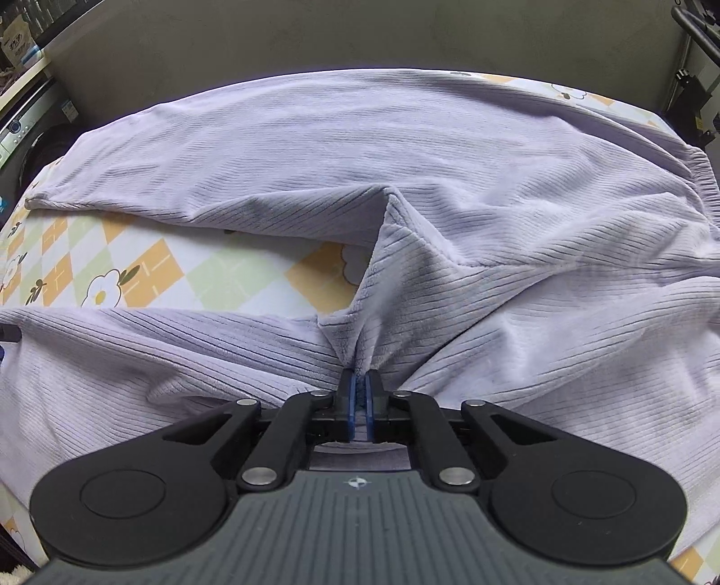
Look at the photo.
(1) Compute the norm of the vector from the point at [607, 402] to the point at [531, 161].
(a) 7.4 inches
(b) 10.9 inches
Solution: (a)
(2) Which is at a greater distance from the camera, the point at [386, 174] or the point at [103, 150]?
(a) the point at [103, 150]
(b) the point at [386, 174]
Solution: (a)
(3) Which would the camera see as farther away: the point at [607, 402] or the point at [143, 170]?
(a) the point at [143, 170]
(b) the point at [607, 402]
Solution: (a)
(4) If I'm looking through this camera, how far away is the point at [577, 119]?
(a) 9.5 inches
(b) 6.8 inches
Solution: (a)
(5) Length of the straight line joining the point at [103, 150] and the point at [143, 170]?
(a) 6.8 inches
(b) 2.8 inches
(c) 4.4 inches
(d) 1.8 inches
Solution: (a)
(6) Tell me how far into the scene the point at [531, 161] sits, measured from the camera.
(a) 14.2 inches
(b) 5.6 inches
(c) 8.9 inches
Solution: (c)
